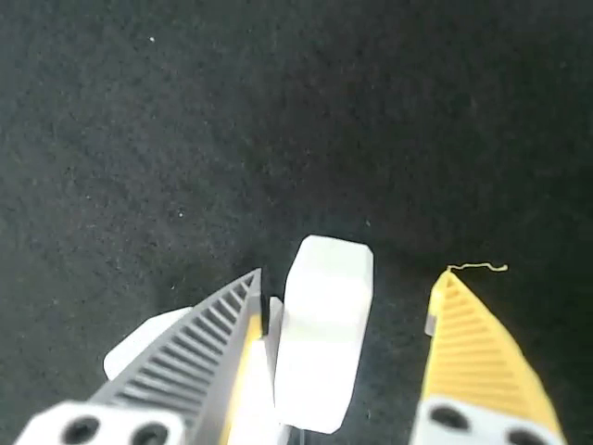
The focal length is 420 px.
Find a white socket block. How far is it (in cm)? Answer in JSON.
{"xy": [328, 296], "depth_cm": 10.6}
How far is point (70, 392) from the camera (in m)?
0.165
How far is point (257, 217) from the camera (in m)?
0.138
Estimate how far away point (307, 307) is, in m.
0.105
